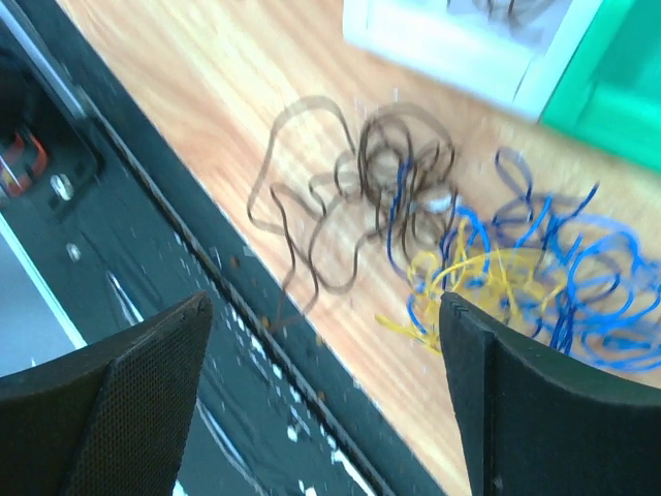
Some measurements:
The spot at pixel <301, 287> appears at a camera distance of 297 millimeters.
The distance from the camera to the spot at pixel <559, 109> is 212 millimeters.
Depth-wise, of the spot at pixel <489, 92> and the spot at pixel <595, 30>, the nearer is the spot at pixel <595, 30>.
